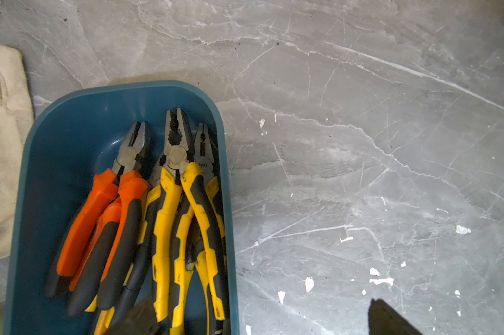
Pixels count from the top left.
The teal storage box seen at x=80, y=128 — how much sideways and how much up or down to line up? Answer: Left: 17.0 cm, up: 4.2 cm.
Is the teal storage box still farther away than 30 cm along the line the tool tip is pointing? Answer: No.
